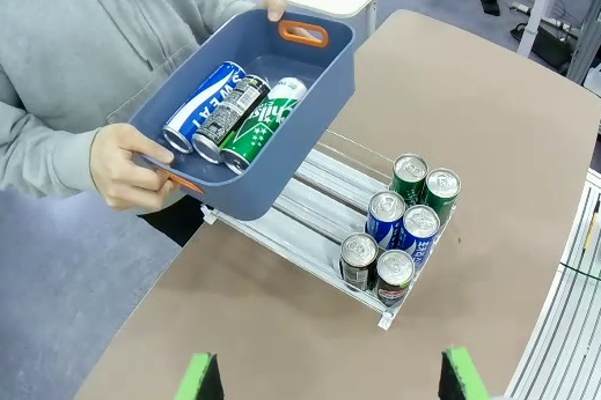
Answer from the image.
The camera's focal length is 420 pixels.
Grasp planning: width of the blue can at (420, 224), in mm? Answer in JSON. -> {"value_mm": 45}
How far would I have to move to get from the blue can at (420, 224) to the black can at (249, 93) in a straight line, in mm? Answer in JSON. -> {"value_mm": 290}
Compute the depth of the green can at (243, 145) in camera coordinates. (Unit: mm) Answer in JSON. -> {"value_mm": 487}
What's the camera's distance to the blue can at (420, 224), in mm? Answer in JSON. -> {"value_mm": 566}
